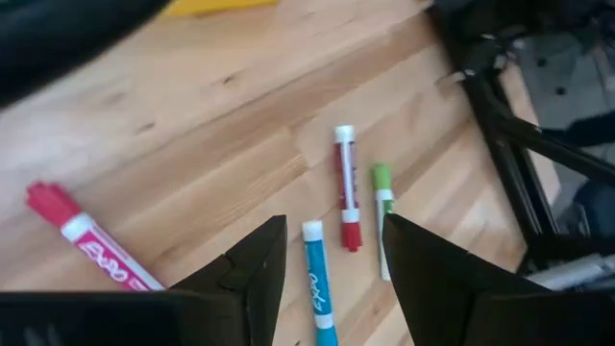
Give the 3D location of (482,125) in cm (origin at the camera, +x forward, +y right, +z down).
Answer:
(45.8, 25.7, -7.5)

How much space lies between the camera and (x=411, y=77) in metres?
0.390

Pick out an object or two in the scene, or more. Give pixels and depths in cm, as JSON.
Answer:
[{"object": "blue marker", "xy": [316, 280], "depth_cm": 27.0}, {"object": "pink-red marker", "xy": [87, 243], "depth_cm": 18.9}]

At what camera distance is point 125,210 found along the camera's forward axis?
212 mm

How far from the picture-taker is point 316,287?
270 millimetres

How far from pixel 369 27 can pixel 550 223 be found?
42.9 cm

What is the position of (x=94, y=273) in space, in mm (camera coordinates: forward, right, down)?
(200, -139, 63)

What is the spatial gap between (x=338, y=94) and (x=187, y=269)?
0.712 feet

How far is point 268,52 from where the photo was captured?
28.4 centimetres

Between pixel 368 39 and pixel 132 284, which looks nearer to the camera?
pixel 132 284

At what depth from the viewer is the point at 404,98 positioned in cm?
37.8

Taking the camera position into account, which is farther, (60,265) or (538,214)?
(538,214)

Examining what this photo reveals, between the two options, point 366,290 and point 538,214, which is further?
point 538,214

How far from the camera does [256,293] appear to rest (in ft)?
0.216

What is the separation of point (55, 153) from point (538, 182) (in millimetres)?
617

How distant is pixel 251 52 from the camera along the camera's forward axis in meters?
0.275

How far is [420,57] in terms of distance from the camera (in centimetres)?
40.4

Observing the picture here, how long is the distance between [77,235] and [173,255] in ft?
0.199
